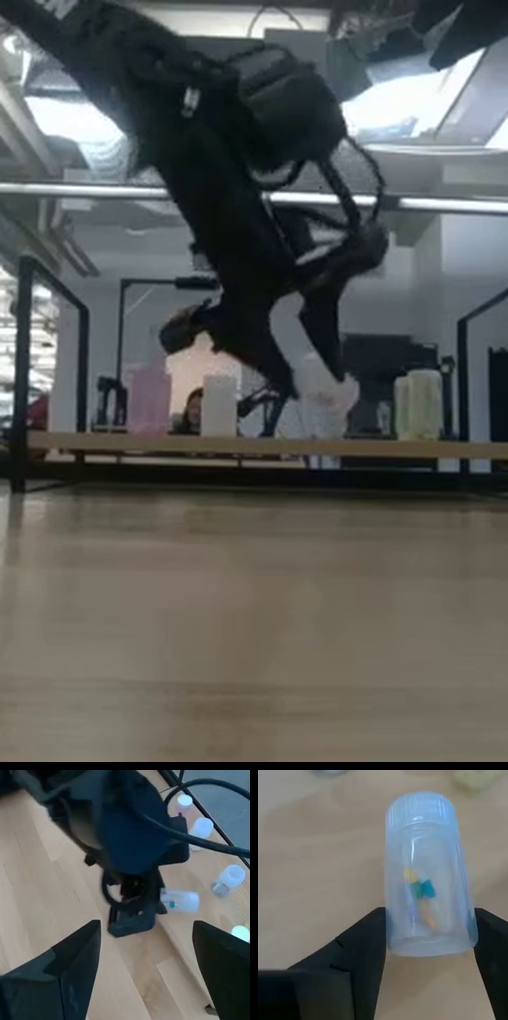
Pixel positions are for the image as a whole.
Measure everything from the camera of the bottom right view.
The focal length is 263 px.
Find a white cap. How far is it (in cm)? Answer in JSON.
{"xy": [420, 810], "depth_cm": 10.8}
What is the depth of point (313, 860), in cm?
14.4
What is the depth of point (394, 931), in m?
0.090
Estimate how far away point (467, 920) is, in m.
0.091
